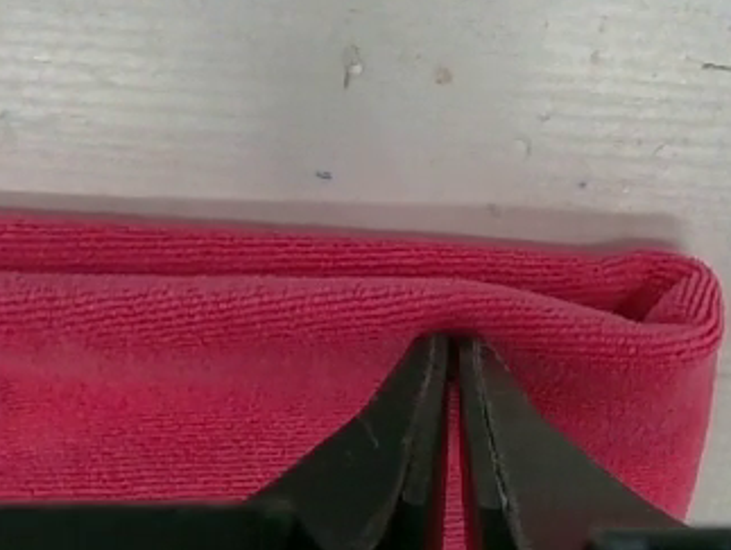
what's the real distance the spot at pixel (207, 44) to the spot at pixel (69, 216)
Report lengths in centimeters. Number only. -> 4.1
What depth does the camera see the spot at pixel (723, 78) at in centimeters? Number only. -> 14.4
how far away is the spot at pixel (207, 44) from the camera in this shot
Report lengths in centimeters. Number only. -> 14.7
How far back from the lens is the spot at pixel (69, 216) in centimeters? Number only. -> 16.2
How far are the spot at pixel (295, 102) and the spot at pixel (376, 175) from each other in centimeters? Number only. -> 1.9
